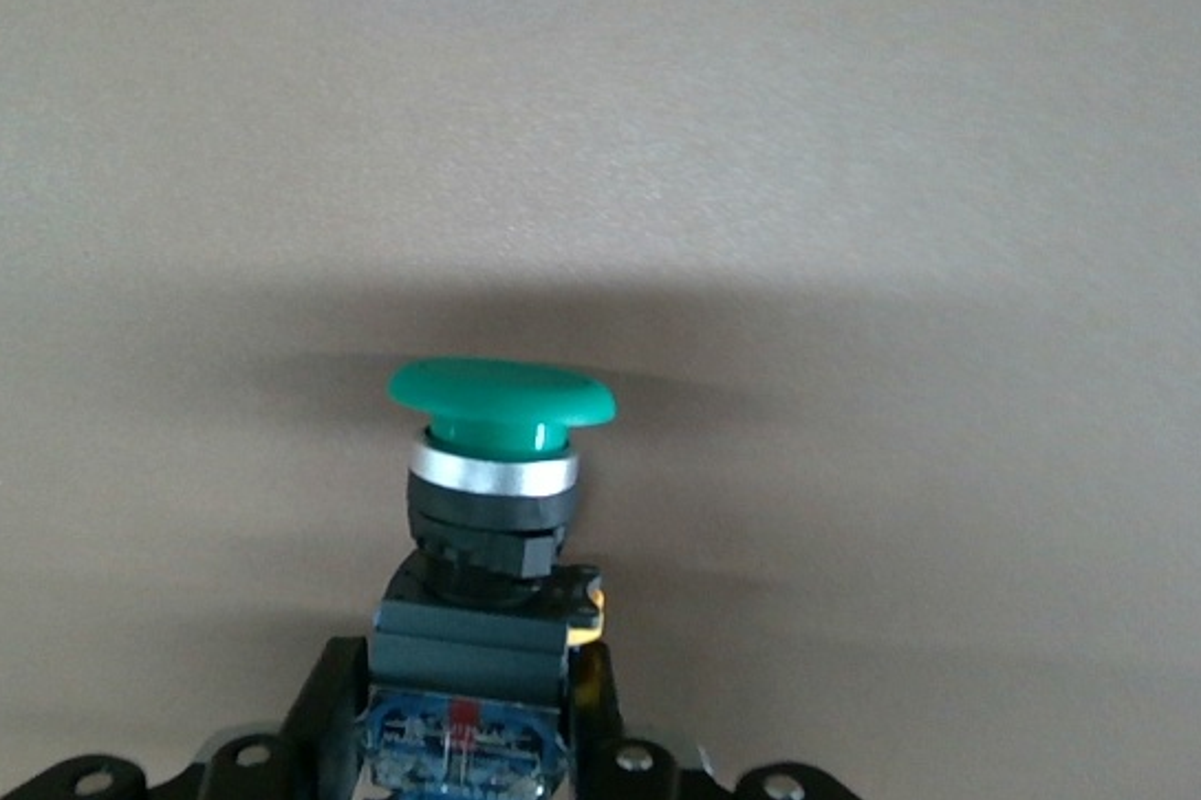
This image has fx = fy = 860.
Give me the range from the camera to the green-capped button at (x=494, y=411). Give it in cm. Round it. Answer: 14 cm
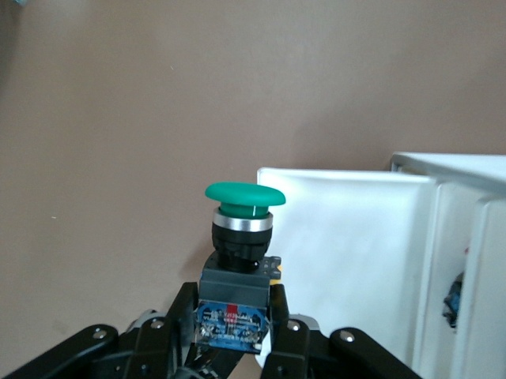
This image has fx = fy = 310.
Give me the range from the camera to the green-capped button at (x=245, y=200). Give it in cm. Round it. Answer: 14 cm
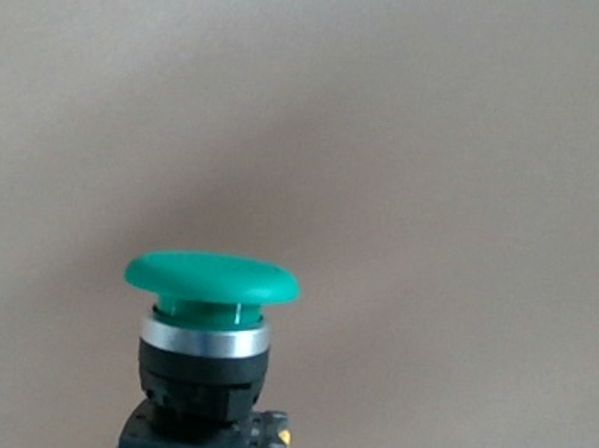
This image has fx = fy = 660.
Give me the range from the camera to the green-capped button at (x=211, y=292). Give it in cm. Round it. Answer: 14 cm
